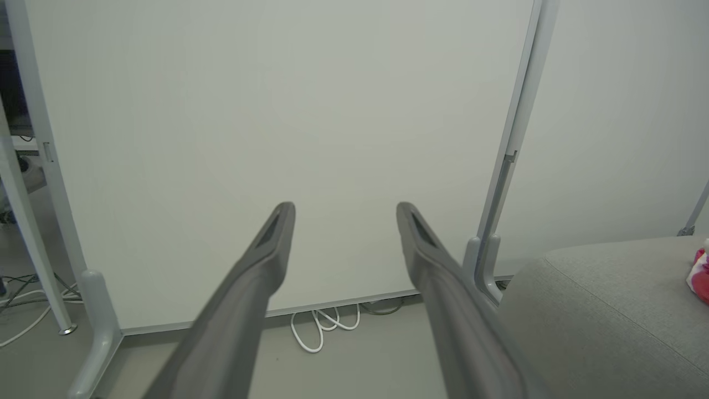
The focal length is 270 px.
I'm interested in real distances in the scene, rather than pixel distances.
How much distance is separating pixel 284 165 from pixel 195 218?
21.3cm

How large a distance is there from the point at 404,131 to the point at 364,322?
0.55 metres

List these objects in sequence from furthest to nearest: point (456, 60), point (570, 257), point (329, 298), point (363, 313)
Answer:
point (363, 313) → point (329, 298) → point (456, 60) → point (570, 257)

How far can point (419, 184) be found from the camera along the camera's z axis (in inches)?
26.78

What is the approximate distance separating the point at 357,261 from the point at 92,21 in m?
0.70

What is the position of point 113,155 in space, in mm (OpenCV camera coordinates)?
(-438, -66, 478)

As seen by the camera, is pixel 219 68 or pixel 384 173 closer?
pixel 219 68

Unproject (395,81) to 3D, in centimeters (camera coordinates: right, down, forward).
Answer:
(8.9, -23.4, 57.3)

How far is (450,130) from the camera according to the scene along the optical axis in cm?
65.0

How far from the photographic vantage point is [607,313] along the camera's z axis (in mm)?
406

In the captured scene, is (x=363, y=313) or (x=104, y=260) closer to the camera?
(x=104, y=260)

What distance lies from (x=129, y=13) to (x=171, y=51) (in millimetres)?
80

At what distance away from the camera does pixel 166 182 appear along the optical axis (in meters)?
0.52

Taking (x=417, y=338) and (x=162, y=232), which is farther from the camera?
(x=417, y=338)

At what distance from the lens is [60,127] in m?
0.44

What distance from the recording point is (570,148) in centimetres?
77.8

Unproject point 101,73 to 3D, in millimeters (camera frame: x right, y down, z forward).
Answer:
(-423, -197, 433)

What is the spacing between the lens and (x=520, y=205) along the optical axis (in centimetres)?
80.7

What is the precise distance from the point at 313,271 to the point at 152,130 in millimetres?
456

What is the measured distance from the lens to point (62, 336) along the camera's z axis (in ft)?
2.12

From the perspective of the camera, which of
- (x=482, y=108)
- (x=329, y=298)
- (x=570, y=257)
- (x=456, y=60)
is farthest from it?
(x=329, y=298)

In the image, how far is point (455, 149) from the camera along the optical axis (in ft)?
2.21

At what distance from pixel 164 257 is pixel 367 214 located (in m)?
0.46
